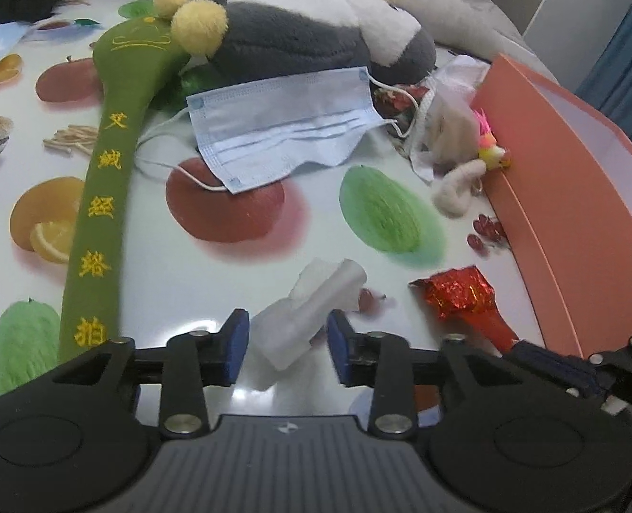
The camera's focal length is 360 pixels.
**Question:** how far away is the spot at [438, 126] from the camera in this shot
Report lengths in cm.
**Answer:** 30.8 cm.

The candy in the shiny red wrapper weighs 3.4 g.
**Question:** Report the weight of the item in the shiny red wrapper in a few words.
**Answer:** 3.4 g

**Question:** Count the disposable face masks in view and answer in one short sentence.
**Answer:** There is one disposable face mask in view.

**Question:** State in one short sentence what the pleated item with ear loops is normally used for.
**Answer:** It is worn over the nose and mouth to help block germs and dust.

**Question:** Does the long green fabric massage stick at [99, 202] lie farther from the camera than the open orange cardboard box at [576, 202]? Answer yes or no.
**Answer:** No.

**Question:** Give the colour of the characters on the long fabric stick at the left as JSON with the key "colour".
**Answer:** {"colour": "yellow"}

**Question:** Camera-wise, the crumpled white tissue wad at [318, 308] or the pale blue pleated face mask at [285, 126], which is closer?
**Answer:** The crumpled white tissue wad.

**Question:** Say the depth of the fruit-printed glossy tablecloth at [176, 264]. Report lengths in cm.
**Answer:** 20.4 cm.

